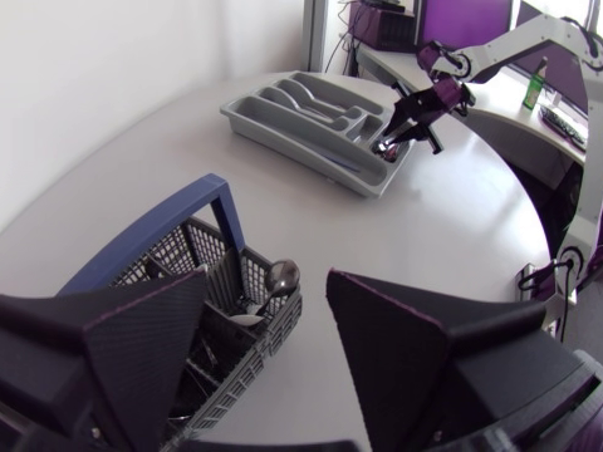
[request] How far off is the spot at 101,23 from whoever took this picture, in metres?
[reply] 0.362 m from the camera.
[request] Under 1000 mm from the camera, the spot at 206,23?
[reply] Yes.
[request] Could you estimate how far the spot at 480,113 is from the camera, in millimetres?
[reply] Around 851 mm.
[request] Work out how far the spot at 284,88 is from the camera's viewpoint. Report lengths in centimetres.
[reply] Its depth is about 64.3 cm.
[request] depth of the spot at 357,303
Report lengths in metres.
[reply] Somewhere near 0.087 m.
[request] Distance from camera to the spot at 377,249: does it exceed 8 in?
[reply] Yes.
